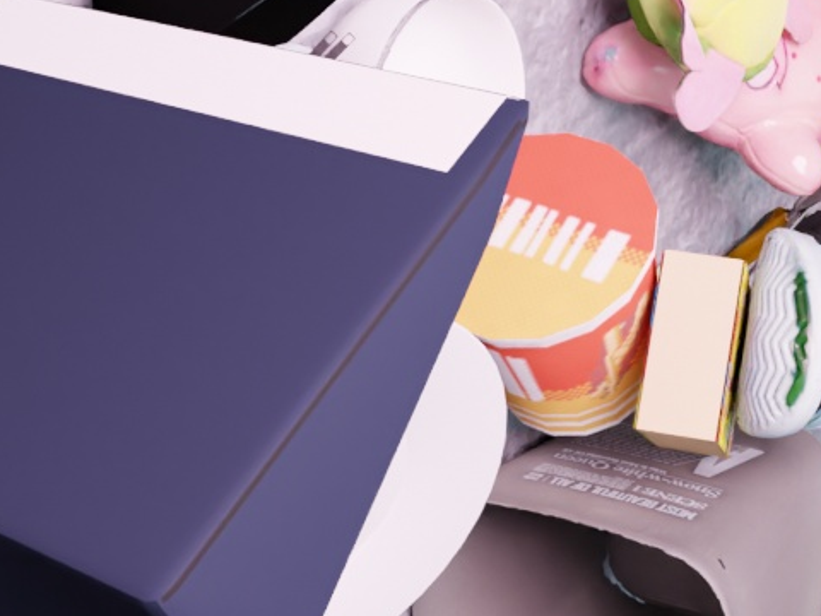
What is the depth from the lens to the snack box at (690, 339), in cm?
81.3
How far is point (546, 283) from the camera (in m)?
0.753
